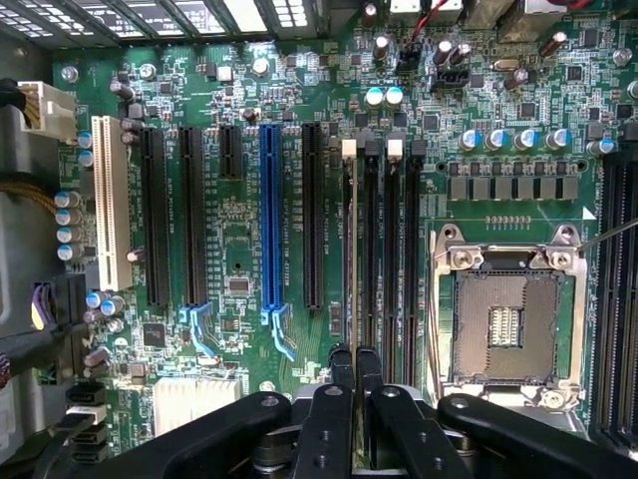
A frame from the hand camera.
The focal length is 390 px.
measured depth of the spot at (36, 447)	21 centimeters.
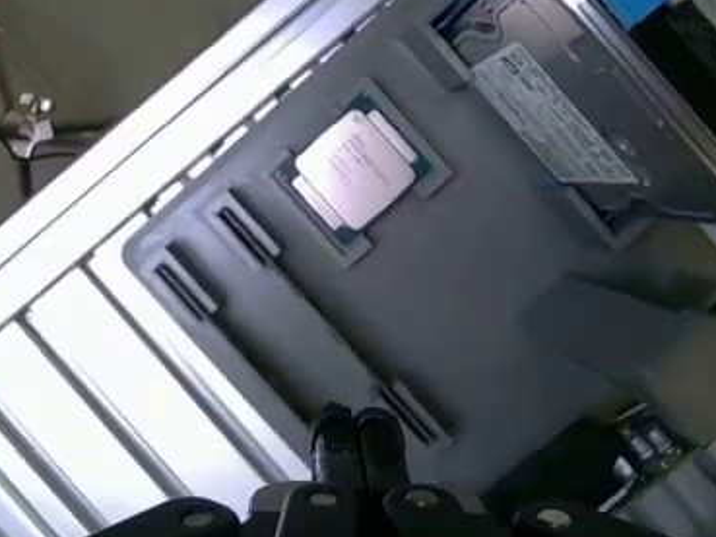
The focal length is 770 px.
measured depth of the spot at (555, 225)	35 centimeters.
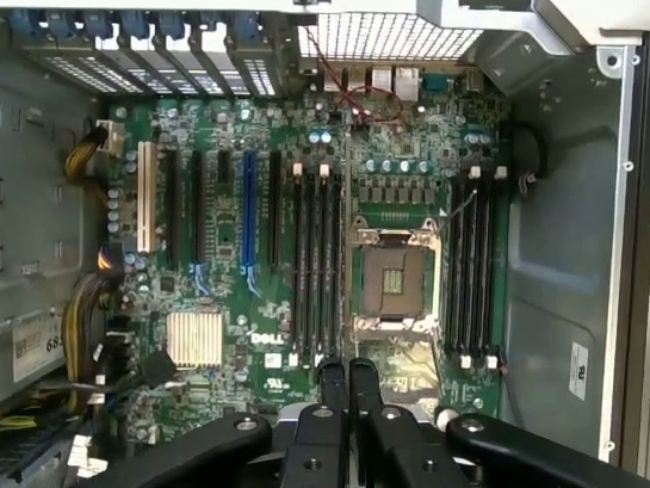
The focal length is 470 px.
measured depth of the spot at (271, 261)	38 centimeters.
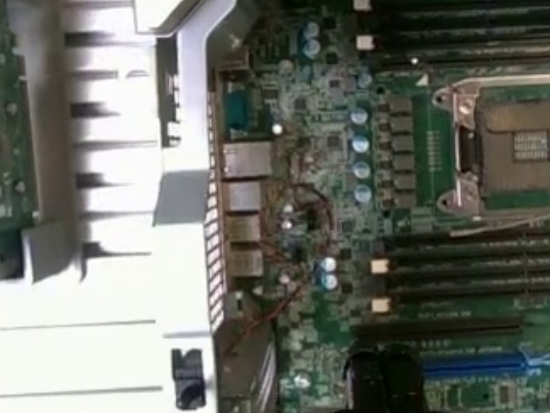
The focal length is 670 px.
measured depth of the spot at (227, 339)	32 centimeters.
